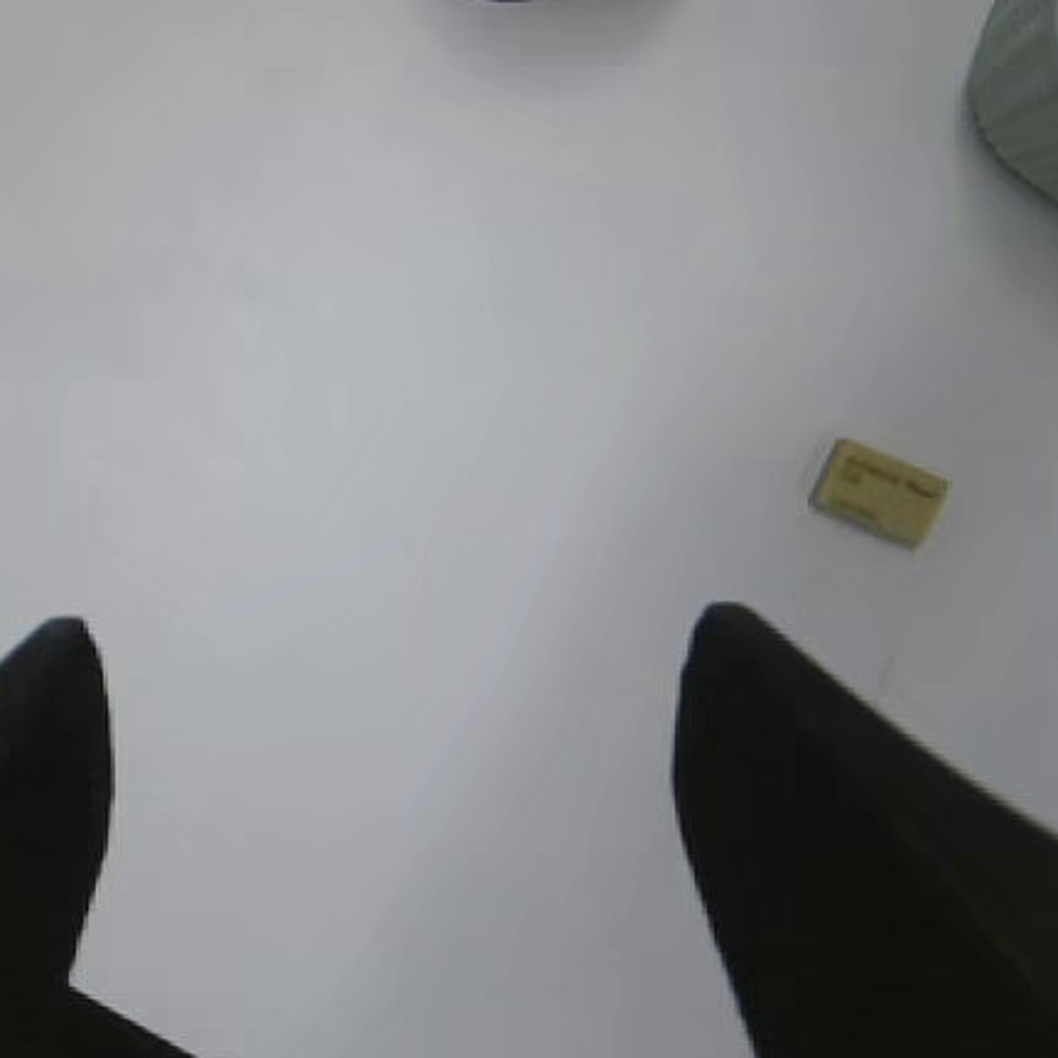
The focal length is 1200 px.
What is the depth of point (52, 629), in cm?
11.5
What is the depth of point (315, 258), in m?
0.368
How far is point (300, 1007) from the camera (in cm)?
38.2
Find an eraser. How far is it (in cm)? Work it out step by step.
Pixel: (880, 492)
Edge pixels: (821, 471), (939, 518)
Apparent size = sqrt((939 - 821)^2 + (518 - 471)^2) = 127 px
Actual size: about 3.5 cm
Depth = focal length * actual size / apparent size = 1200 * 3.5 / 127 = 33.1 cm
